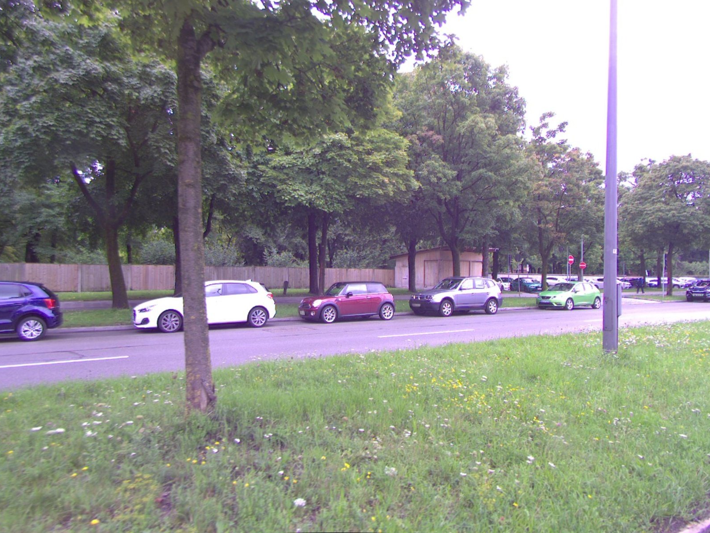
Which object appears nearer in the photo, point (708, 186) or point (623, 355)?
point (623, 355)

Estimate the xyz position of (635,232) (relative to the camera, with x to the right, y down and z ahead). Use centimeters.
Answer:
(2392, -276, 3832)

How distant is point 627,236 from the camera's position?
37.2 metres

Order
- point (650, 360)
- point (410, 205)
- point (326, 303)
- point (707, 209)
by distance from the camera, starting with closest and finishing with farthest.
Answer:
point (650, 360), point (326, 303), point (410, 205), point (707, 209)

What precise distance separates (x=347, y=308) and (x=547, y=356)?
9404 millimetres

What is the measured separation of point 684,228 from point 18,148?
4439cm

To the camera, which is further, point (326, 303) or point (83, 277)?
point (83, 277)

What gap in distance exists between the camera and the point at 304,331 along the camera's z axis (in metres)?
11.7

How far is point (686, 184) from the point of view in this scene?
3434cm

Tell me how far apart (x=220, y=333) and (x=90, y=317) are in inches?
208

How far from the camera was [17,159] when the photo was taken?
11030 millimetres

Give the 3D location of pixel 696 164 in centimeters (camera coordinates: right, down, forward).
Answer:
(2588, -742, 3420)

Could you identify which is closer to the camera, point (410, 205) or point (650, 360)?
point (650, 360)

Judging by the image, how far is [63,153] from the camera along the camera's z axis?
10958 mm

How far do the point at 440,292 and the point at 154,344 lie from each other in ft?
38.9

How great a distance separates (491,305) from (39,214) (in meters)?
29.1

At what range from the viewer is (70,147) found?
11.0 metres

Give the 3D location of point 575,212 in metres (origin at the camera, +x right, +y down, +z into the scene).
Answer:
(12.92, -3.01, 26.18)

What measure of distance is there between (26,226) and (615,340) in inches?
1584

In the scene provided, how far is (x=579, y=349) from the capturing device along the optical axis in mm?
6946

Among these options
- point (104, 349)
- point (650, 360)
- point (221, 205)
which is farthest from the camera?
point (221, 205)

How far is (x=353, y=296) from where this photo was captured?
15.8 m

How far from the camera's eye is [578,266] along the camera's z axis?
43.8 m
